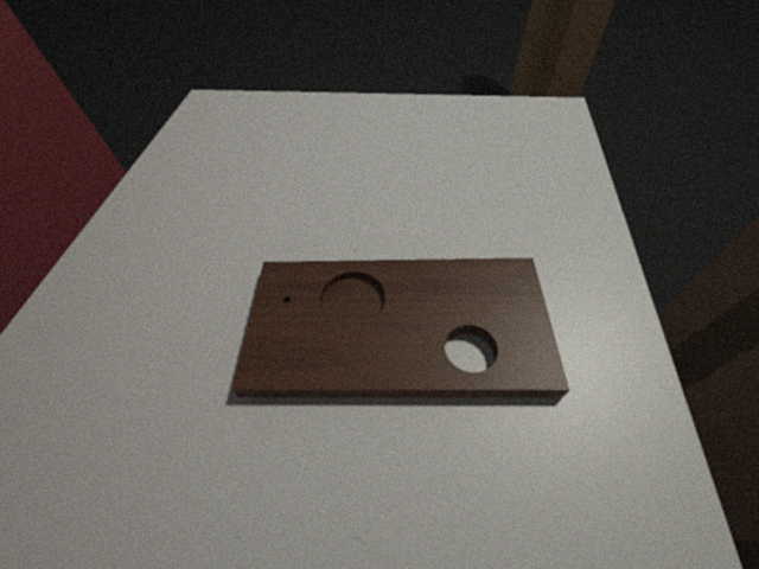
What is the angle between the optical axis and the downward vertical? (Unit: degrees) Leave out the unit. 36
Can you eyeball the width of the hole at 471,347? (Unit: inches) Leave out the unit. 1.4
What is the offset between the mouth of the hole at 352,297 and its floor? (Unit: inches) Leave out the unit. 0.3
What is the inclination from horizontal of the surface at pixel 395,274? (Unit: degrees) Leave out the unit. 0
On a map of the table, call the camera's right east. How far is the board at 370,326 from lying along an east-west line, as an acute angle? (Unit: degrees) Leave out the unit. 1
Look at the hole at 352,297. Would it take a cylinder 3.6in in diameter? no
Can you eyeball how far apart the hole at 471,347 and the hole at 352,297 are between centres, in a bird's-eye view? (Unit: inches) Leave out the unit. 3.7
